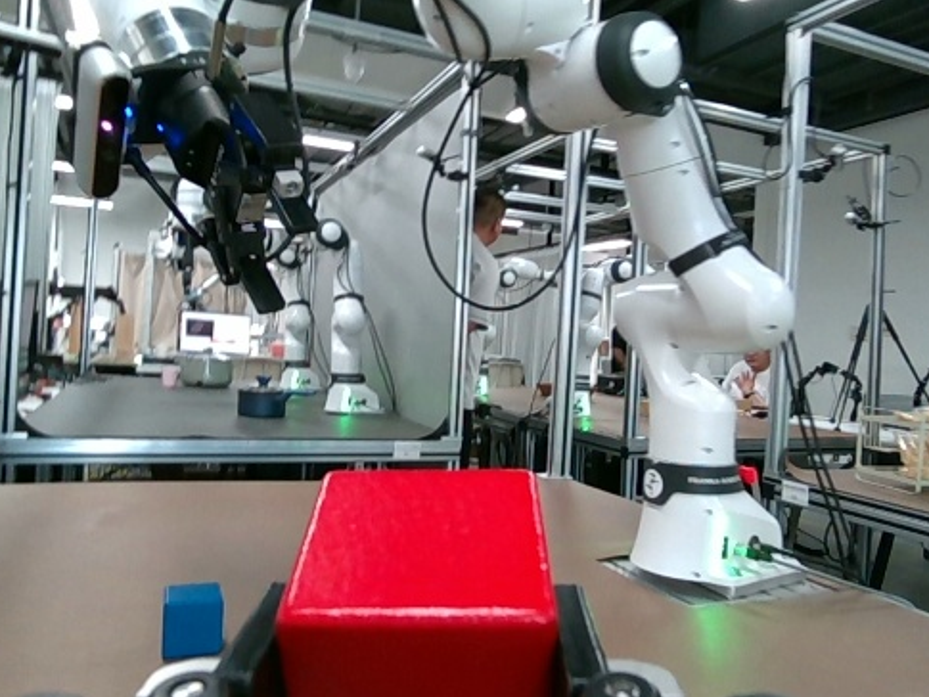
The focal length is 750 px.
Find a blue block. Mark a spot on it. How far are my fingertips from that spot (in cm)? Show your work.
Where the fingertips would meet: pixel (423, 621), depth ≈ 16.4 cm
Blue block: pixel (192, 611), depth ≈ 65.0 cm
Forward = object depth − fingertip depth = 65.0 − 16.4 = 48.6 cm
Right of the fingertips ≈ -23.4 cm
Down from the fingertips ≈ 17.6 cm
Distance = √(forward² + right² + down²) = √(48.6² + (-23.4)² + 17.6²) = 56.7 cm
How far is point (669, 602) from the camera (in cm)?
86.1
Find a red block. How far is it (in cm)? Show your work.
Location: (418, 609)
Edges: (278, 631), (556, 631)
Size in pixels = 556 − 278 = 278 px
Actual size ≈ 4.7 cm
Distance from the camera = focal length × actual size / size in pixels = 750 × 4.7 / 278 = 12.7 cm
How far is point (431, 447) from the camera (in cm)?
219.0
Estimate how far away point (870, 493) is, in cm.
169.6
